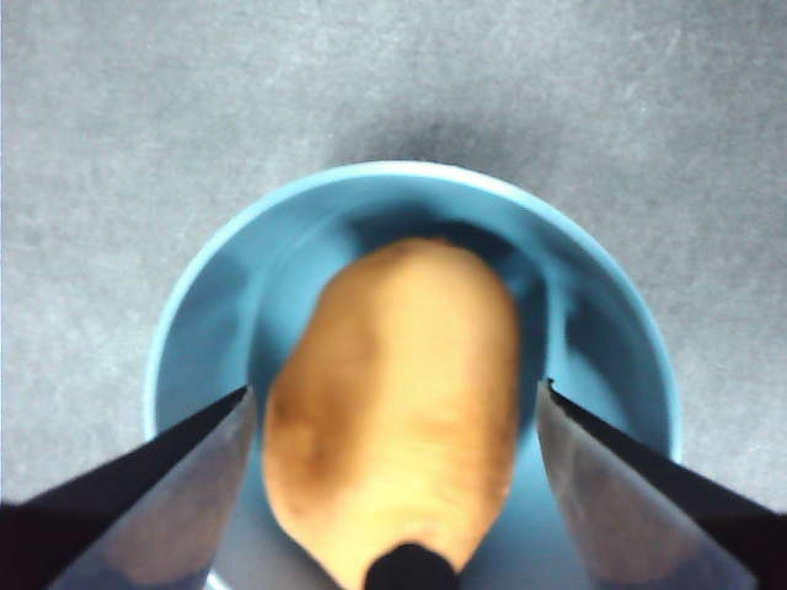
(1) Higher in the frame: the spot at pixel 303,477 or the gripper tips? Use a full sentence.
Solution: In the frame, the gripper tips appear higher than the spot at pixel 303,477.
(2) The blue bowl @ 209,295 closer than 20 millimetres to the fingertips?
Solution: no
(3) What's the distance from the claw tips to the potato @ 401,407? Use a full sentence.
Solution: The gap from the gripper tips to the potato @ 401,407 is around 1.6 centimetres.
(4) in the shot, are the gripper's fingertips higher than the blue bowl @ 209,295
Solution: No.
